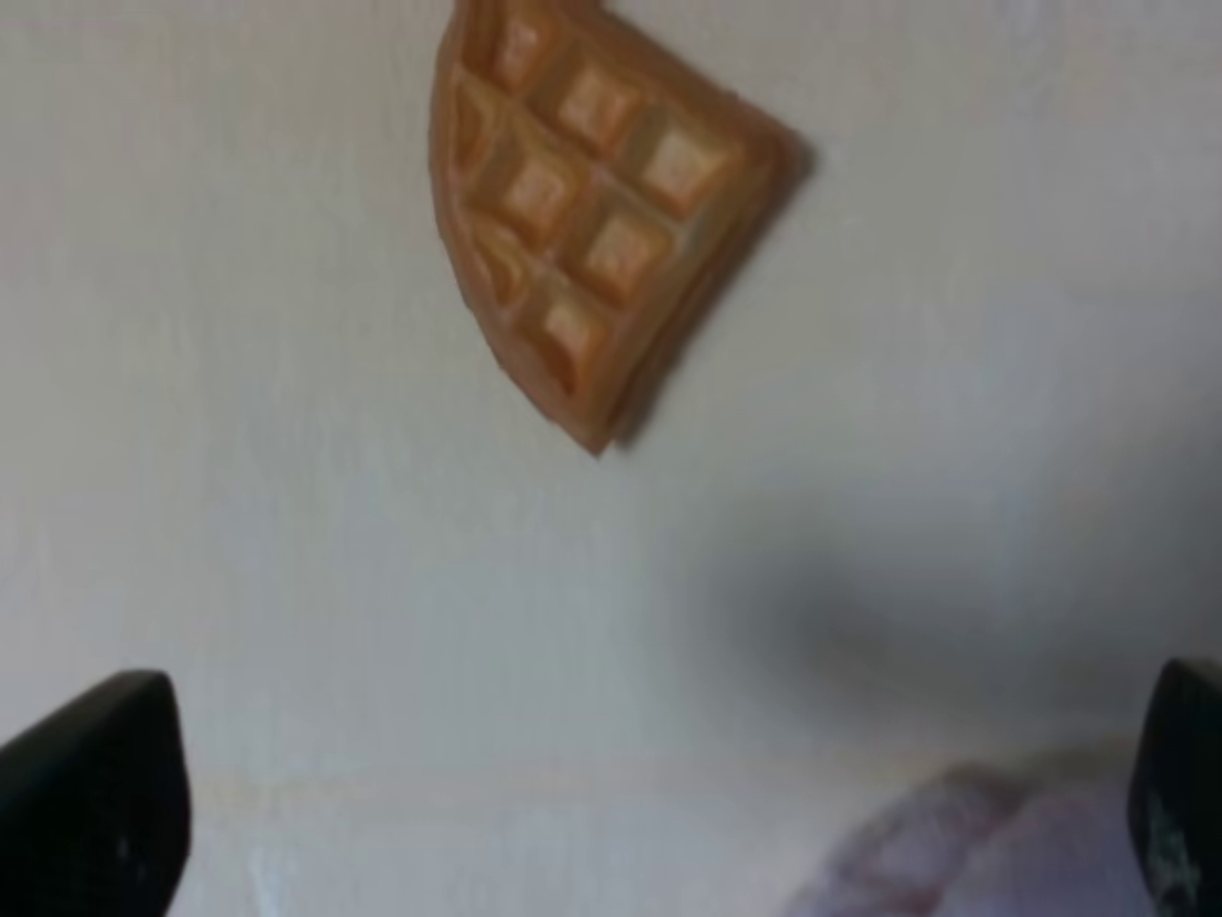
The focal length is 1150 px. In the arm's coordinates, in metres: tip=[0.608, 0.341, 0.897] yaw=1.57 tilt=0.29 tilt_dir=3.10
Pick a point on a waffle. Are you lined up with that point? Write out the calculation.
Waffle: at (604, 182)
Where the gripper would land: (625, 511)
Offset right in the picture: about -0.004 m
Offset up in the picture: about 0.078 m
Picture right, in the arm's axes = (cos(yaw), sin(yaw)) = (cos(1.57), sin(1.57)) = (0.001, 1.000)
Picture up, in the arm's axes = (-sin(yaw), cos(yaw)) = (-1.000, 0.001)
Move = offset right * picture right + offset up * picture up = -0.004 * (0.001, 1.000) + 0.078 * (-1.000, 0.001) = (-0.078, -0.004) m
New position = tip + move = (0.608, 0.341) + (-0.078, -0.004) = (0.530, 0.337) m
Length of the move = sqrt((-0.078)^2 + (-0.004)^2) = 0.078 m
Lined up (within 0.02 m)? 0.078 >= 0.02, so no
